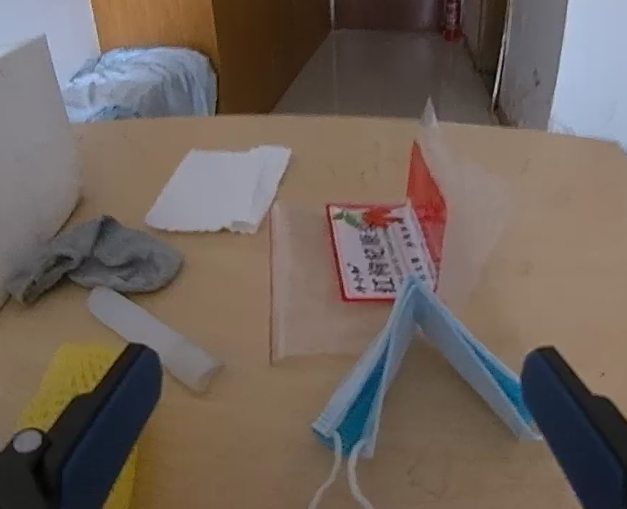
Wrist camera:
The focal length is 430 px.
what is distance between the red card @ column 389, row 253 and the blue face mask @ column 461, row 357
10.8cm
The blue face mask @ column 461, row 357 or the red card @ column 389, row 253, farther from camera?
the red card
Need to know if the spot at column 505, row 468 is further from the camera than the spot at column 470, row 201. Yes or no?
no
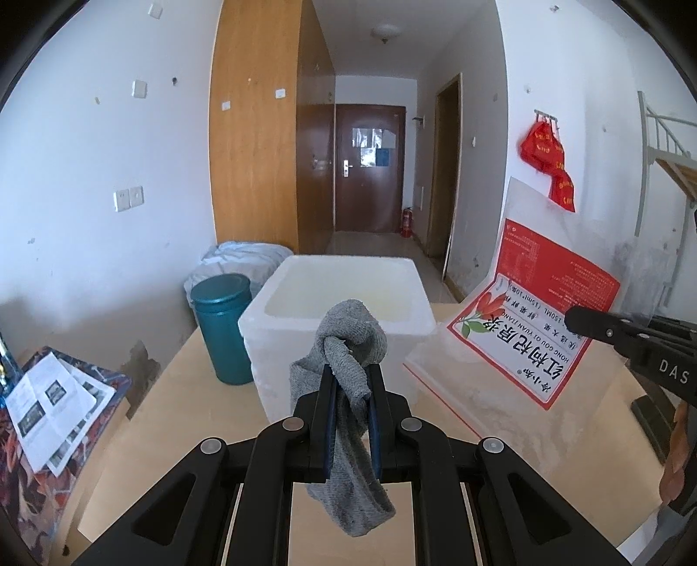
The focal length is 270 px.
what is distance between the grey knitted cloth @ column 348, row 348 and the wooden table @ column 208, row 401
31.4cm
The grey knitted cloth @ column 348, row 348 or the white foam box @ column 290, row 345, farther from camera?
the white foam box
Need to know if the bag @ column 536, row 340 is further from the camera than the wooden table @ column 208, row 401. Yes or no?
no
